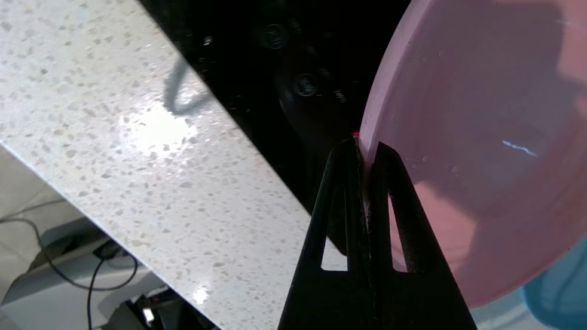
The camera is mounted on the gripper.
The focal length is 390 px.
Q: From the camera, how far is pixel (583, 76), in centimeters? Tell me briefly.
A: The distance from the camera to pixel (583, 76) is 16.7 centimeters.
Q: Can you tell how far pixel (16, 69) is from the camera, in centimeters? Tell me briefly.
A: From where the picture was taken, pixel (16, 69) is about 19.4 centimeters away.
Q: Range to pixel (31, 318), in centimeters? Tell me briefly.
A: The distance between the lens and pixel (31, 318) is 87.6 centimeters.
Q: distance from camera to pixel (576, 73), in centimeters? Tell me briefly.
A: The camera sees pixel (576, 73) at a depth of 16.5 centimeters.
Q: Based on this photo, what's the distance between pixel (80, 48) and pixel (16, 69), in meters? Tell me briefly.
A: The distance from pixel (80, 48) to pixel (16, 69) is 0.031 meters.
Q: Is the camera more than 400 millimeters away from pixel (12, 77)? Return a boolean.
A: false
